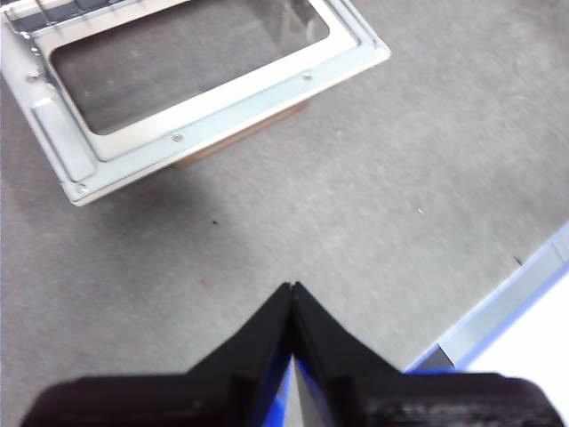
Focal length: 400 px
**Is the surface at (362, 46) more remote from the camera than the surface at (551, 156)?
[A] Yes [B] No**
[B] No

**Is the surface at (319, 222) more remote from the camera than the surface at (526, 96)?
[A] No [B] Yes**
[A] No

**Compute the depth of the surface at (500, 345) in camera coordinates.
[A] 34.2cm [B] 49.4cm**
[A] 34.2cm

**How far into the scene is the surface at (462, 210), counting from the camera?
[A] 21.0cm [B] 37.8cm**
[B] 37.8cm

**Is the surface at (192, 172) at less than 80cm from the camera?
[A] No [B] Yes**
[B] Yes

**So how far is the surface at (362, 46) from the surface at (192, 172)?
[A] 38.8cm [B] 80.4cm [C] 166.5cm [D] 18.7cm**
[D] 18.7cm

